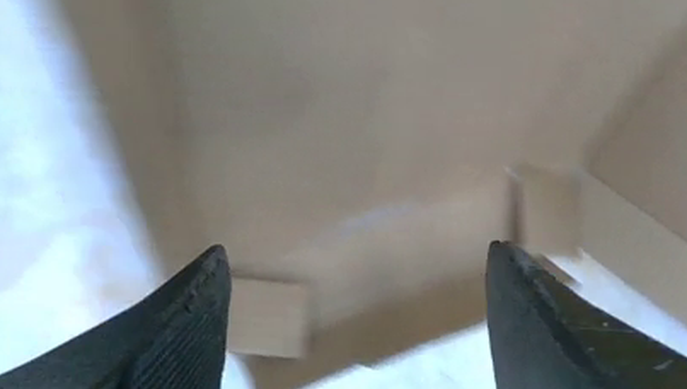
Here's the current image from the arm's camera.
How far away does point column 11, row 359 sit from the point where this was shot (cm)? ~27.0 cm
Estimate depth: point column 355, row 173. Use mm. ~257 mm
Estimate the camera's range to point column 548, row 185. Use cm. ~30.7 cm
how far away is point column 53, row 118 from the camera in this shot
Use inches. ~11.2 in
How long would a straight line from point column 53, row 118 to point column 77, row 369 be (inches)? ~8.7 in
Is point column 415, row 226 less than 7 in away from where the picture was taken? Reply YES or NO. NO
